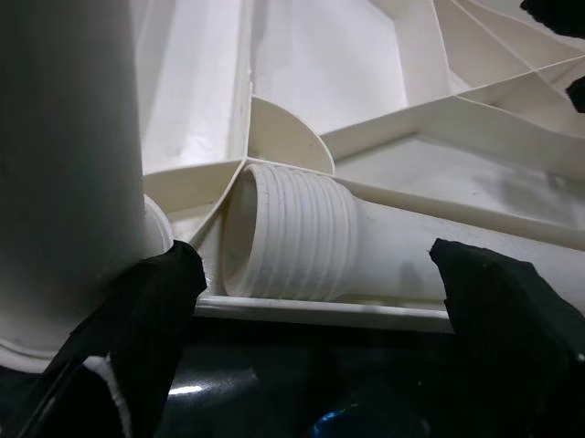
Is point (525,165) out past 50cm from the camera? nope
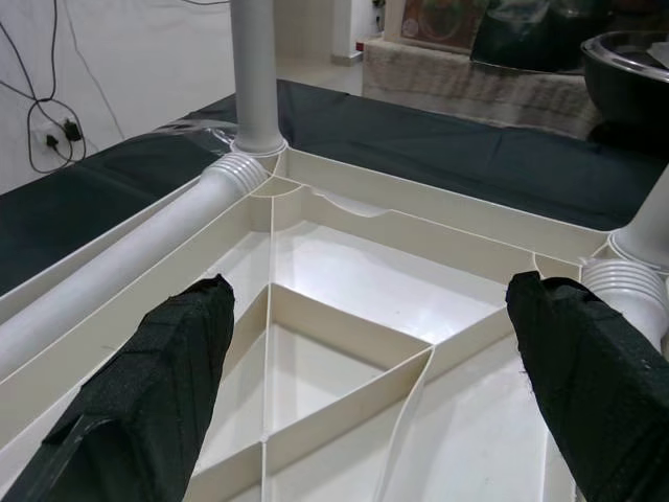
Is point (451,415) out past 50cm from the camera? nope
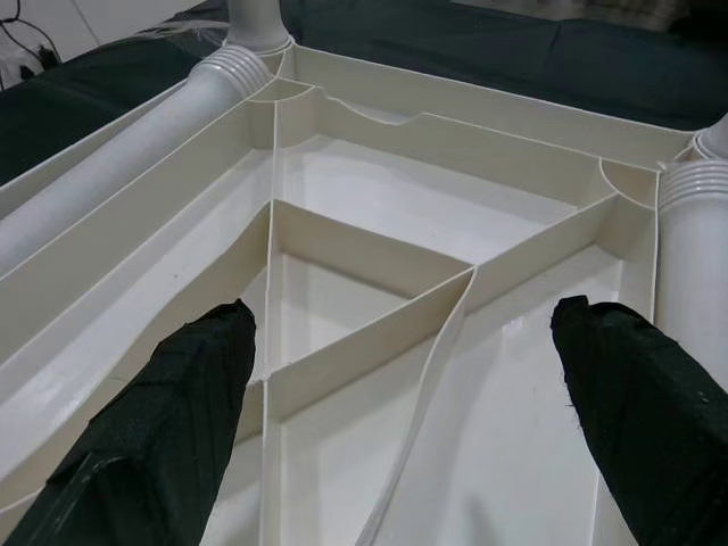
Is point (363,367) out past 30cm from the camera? nope
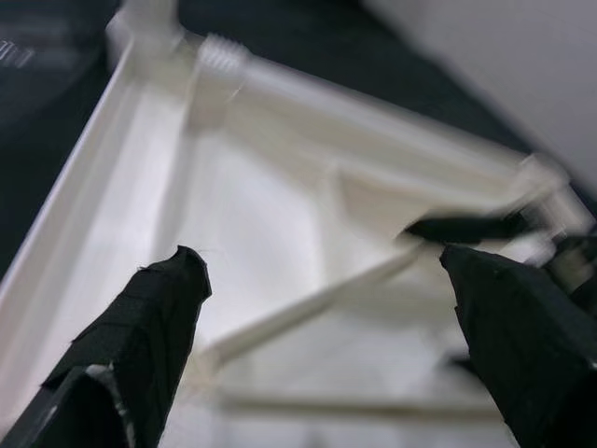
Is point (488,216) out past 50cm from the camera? nope
